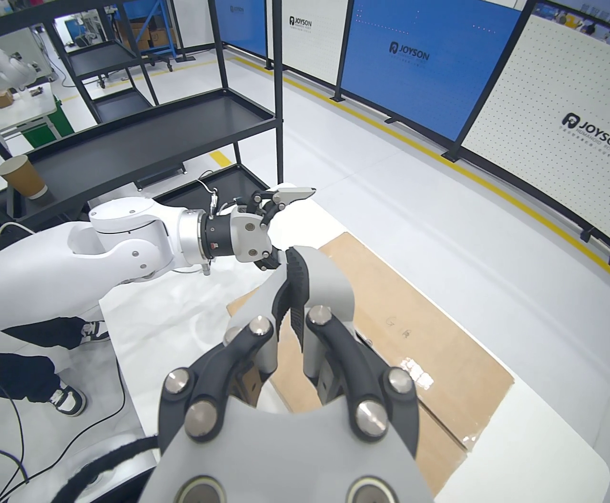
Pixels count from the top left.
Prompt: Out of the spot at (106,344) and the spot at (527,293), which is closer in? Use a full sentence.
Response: Of the spot at (106,344) and the spot at (527,293), nearest the camera position is the spot at (106,344).

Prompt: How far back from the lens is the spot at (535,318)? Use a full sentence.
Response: The distance from the camera to the spot at (535,318) is 118.0 centimetres.

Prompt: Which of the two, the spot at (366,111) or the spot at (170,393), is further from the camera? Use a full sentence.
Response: Between the spot at (366,111) and the spot at (170,393), the greater distance from the camera belongs to the spot at (366,111).

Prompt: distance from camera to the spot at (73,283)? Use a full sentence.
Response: From the lens, the spot at (73,283) is about 22.3 centimetres away.

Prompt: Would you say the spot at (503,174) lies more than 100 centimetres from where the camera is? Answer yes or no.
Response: Yes.

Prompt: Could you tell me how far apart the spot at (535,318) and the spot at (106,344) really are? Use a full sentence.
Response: The 3D distance between the spot at (535,318) and the spot at (106,344) comes to 217.8 centimetres.

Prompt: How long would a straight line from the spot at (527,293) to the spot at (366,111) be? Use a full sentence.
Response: The spot at (527,293) and the spot at (366,111) are 227.0 centimetres apart.

